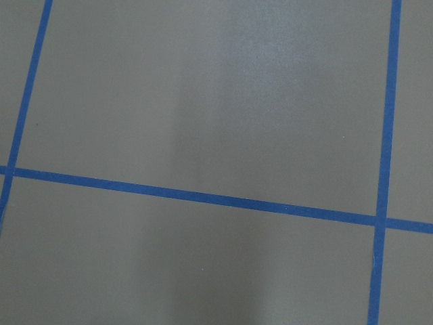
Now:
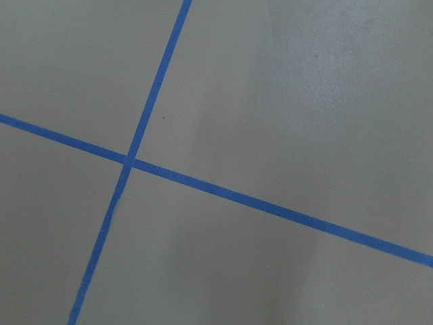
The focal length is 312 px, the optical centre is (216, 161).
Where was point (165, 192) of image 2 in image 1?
[47, 194]
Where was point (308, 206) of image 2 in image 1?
[179, 181]
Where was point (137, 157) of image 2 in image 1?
[16, 166]
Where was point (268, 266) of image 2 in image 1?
[151, 243]
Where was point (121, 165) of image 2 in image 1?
[3, 176]
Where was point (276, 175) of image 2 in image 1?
[147, 159]
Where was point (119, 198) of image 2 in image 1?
[5, 207]
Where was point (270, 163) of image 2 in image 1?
[140, 149]
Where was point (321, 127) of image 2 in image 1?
[180, 108]
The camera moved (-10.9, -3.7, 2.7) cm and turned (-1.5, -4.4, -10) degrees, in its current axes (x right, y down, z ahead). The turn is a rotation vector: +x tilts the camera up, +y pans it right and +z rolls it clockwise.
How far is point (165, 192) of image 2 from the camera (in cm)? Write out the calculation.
Same point in image 1: (47, 194)
Lens distortion: small
With the camera's turn undone = (47, 194) rotated by (1.5, 4.4, 10) degrees = (75, 158)
Shift in x = 75 - 165 = -90 px
Pixels from centre = 75 - 216 = -141 px
Depth = (focal length * move right - pixels from centre * move ahead) / shift = (312 * (-10.9) - (-141) * 2.7) / (-90) = (-3400.8 - (-380.7)) / (-90) = -3020.1 / (-90) = 33.6 cm
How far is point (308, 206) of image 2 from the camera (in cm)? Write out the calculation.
Same point in image 1: (179, 181)
Lens distortion: small
With the camera's turn undone = (179, 181) rotated by (1.5, 4.4, 10) degrees = (201, 168)
Shift in x = 201 - 308 = -107 px
Pixels from centre = 201 - 216 = -15 px
Depth = (focal length * move right - pixels from centre * move ahead) / shift = (312 * (-10.9) - (-15) * 2.7) / (-107) = (-3400.8 - (-40.5)) / (-107) = -3360.3 / (-107) = 31.4 cm
